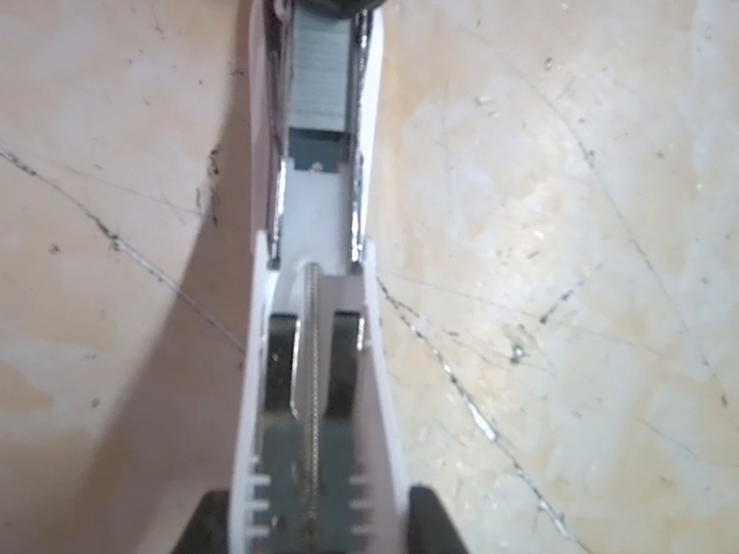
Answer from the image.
Estimate how far from the lens the spot at pixel [596, 385] is. Answer in millimeters. Number only.
Answer: 144
What is the Euclidean distance between the spot at pixel [604, 233] and the spot at pixel [15, 195]? Answer in millimeters. Number only.
Answer: 131
distance from the spot at pixel [89, 432] to the spot at pixel [611, 511]? Answer in millimeters. Number only.
Answer: 119
Straight-line distance, the spot at pixel [596, 385] to the spot at pixel [725, 521]? Answer in millimeters. Number only.
Answer: 47
At what distance from the camera does the spot at pixel [437, 159] appear? Answer in millimeters. Number only.
Answer: 130
